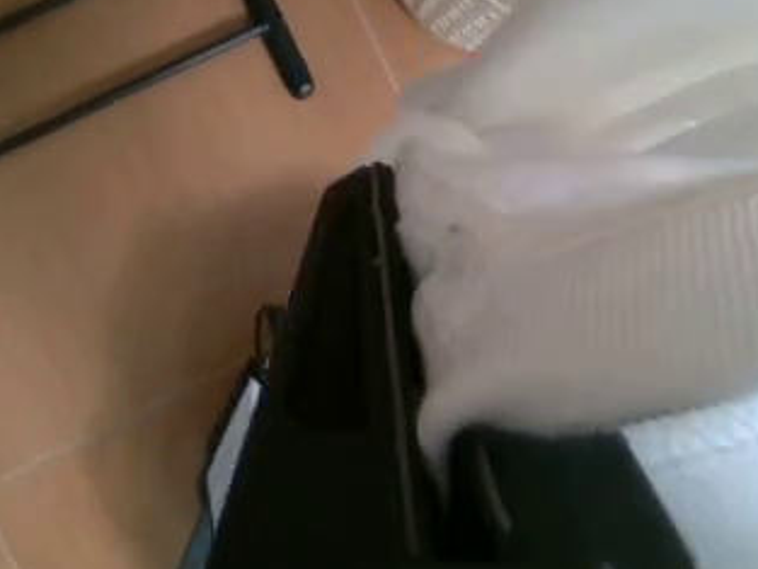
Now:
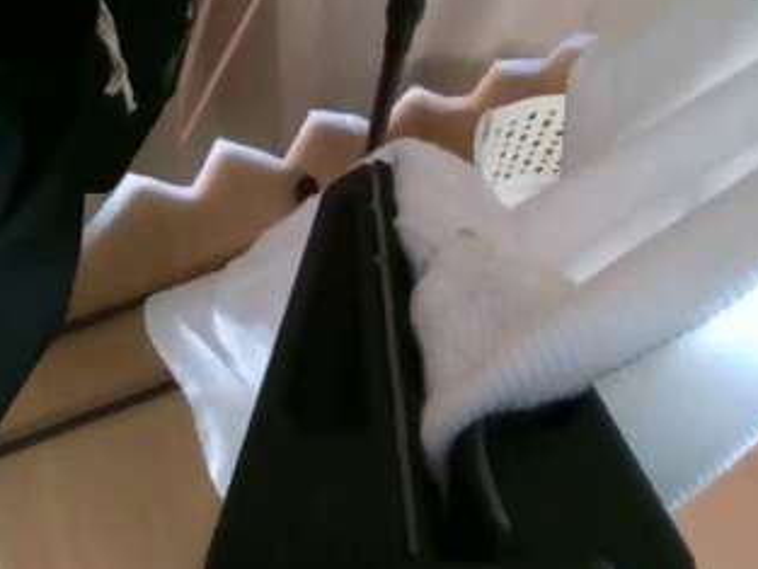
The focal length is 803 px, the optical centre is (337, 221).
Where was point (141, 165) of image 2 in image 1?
out of view
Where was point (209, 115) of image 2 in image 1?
out of view
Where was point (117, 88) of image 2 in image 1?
out of view
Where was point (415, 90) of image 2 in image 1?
out of view
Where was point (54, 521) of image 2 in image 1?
out of view
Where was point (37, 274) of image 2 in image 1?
out of view
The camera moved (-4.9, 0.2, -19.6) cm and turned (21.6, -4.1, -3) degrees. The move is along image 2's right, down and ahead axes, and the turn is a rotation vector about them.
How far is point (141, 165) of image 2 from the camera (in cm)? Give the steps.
Match in image 1: out of view, so can't triangulate
Depth by eye ≈ 140.5 cm
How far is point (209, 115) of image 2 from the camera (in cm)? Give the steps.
Match in image 1: out of view, so can't triangulate
Depth by eye ≈ 135.5 cm
